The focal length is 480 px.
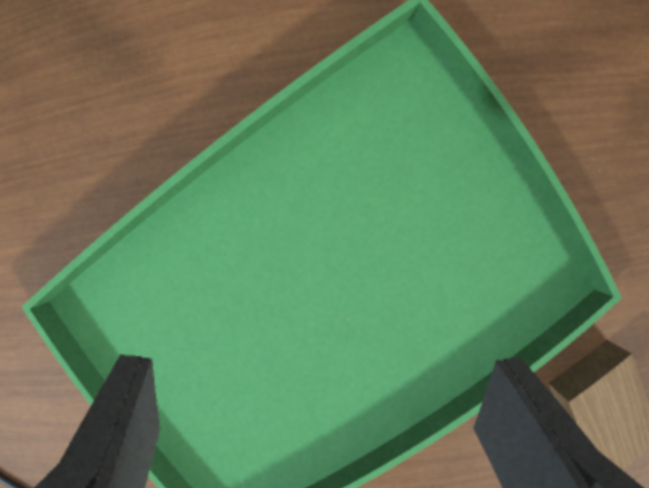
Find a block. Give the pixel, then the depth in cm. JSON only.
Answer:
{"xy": [609, 403], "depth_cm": 19.9}

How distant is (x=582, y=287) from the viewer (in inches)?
8.49

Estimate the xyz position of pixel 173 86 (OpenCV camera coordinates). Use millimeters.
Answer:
(-71, -76, 211)

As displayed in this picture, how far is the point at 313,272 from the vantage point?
216 mm

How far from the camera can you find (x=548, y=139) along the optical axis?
21.2cm

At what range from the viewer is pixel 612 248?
8.52 inches

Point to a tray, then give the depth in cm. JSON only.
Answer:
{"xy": [332, 281], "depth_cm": 21.7}

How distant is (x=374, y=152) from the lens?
21.1cm

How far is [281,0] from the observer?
20.7 centimetres

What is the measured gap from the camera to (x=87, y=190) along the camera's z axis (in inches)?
8.53

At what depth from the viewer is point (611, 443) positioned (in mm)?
201
